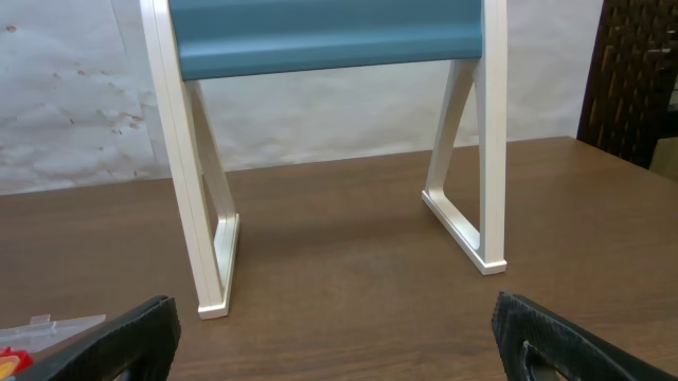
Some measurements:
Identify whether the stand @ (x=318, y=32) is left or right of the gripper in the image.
left
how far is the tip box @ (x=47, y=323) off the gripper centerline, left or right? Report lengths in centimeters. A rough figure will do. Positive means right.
-28
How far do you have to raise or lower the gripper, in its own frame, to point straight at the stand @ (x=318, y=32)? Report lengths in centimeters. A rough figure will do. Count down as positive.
-6
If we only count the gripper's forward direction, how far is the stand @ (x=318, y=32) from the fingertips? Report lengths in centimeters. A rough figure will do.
25
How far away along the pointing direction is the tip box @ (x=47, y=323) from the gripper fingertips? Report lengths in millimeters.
153
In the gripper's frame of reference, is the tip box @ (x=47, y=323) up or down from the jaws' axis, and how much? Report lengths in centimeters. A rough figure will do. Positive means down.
19
